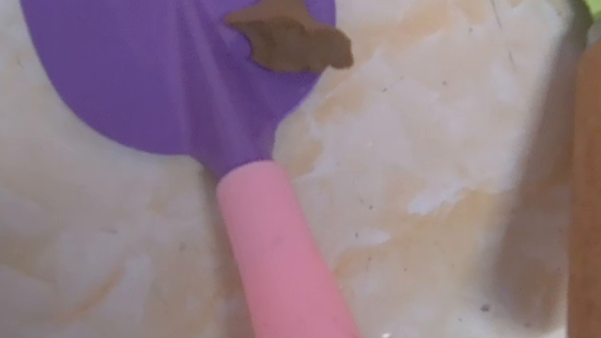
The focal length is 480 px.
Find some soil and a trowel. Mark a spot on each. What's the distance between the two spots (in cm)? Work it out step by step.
Soil: pixel (286, 39), depth ≈ 11.7 cm
Trowel: pixel (260, 205), depth ≈ 10.7 cm
Gap in the image plane ≈ 3.9 cm
Depth gap = 11.7 - 10.7 = 1.0 cm
Straight-line distance = √(gap in the image plane² + depth gap²) = √(3.9² + 1.0²) = 4.0 cm
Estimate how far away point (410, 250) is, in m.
0.13
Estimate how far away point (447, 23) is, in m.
0.14
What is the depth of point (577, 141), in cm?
12.4
